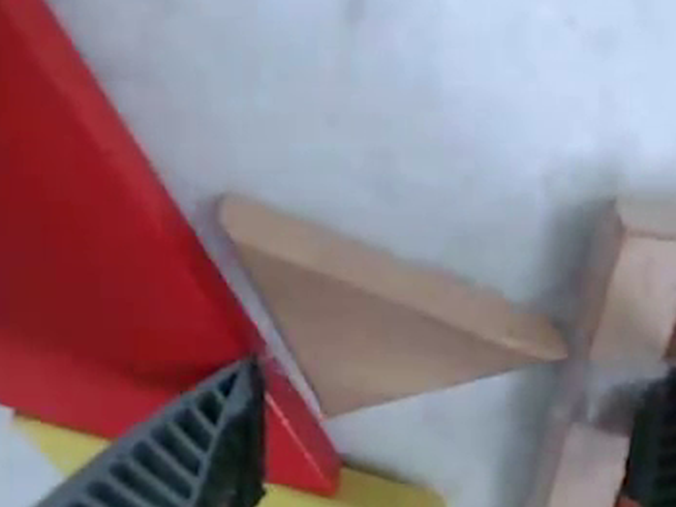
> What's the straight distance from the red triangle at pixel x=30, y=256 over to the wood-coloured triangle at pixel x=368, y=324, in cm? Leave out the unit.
4.7
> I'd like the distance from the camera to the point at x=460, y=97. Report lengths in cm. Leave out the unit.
10.8
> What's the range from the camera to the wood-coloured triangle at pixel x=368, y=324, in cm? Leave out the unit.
12.3
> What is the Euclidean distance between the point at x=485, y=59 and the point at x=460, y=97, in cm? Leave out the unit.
0.6
